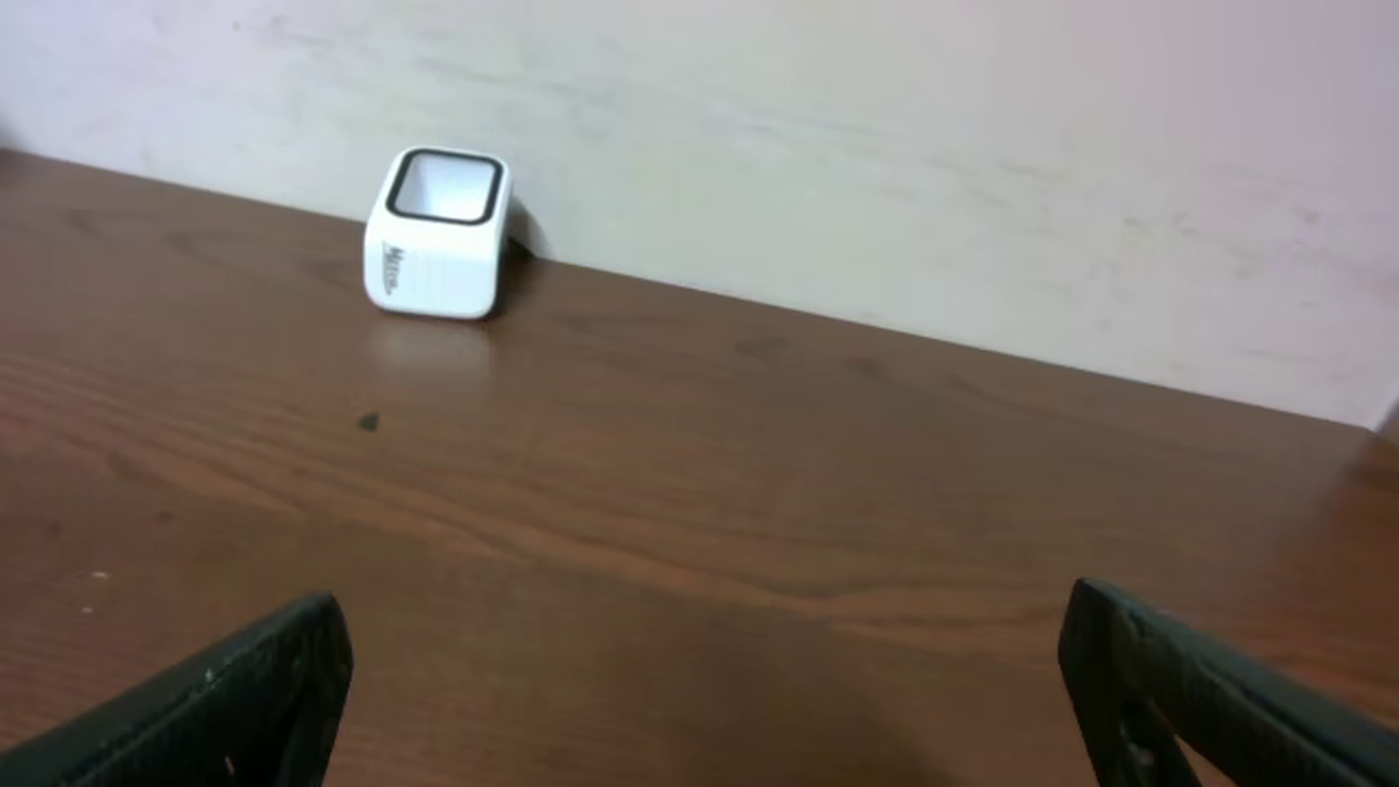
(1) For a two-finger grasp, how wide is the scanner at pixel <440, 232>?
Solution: About 9 centimetres.
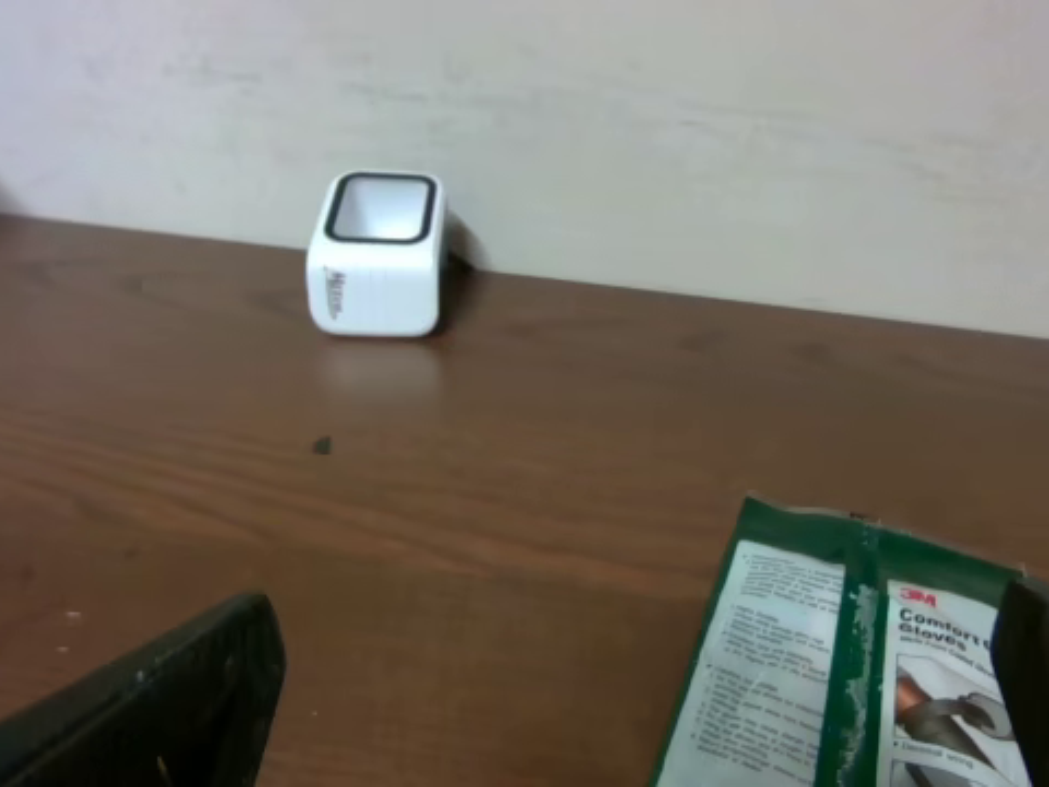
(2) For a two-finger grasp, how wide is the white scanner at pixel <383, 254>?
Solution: About 9 centimetres.
